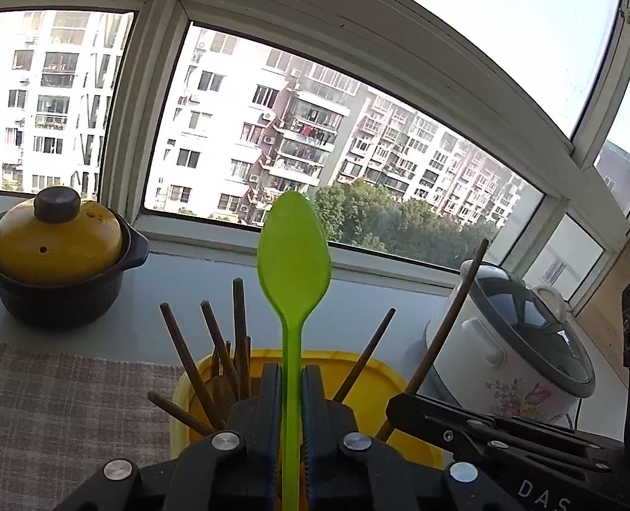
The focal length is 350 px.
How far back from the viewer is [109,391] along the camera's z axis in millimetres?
247

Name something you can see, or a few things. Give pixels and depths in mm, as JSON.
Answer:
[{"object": "green plastic spoon", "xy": [295, 258], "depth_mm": 136}, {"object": "yellow utensil holder", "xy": [385, 376], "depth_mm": 213}, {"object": "floral rice cooker", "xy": [517, 348], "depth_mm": 322}, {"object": "yellow lid", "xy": [57, 264], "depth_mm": 235}]

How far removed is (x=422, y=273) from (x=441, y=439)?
60.5 centimetres

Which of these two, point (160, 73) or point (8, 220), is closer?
point (8, 220)

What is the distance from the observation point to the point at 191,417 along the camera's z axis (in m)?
0.13

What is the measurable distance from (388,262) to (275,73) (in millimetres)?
411

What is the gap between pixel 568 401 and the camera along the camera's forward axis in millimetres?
307

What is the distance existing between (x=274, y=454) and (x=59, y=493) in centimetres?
22.9

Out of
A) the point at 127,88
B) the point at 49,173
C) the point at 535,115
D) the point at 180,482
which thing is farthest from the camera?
the point at 535,115

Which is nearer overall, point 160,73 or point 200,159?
point 160,73

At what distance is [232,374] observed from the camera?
0.15 meters

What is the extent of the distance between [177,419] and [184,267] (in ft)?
1.11

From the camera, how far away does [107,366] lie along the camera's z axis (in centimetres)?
26.7

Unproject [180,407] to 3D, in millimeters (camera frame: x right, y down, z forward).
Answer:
(-59, 66, 132)

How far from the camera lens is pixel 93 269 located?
10.40 inches

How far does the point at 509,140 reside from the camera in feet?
1.73

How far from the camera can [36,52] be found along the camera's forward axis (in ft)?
0.91

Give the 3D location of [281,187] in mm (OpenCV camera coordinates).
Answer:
(-50, -106, 527)
